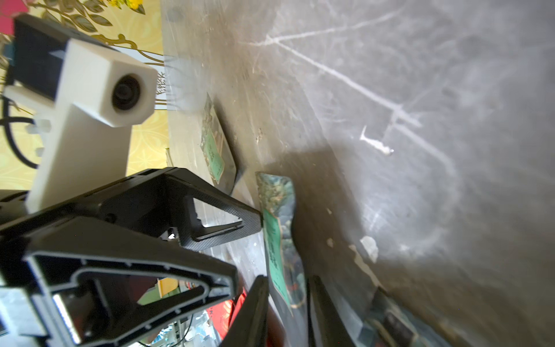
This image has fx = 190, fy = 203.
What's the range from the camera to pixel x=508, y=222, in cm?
4.9 cm.
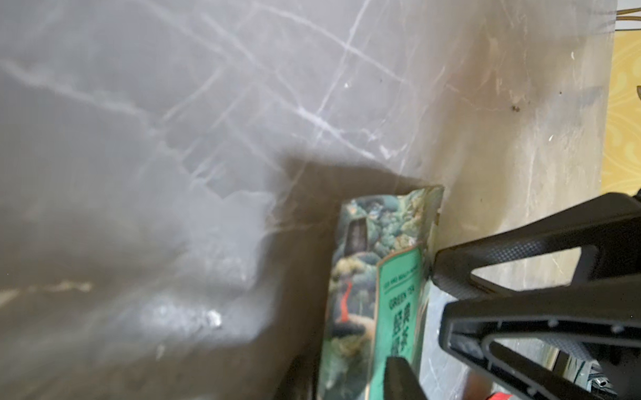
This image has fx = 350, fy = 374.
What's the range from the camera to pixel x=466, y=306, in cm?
11.3 cm.
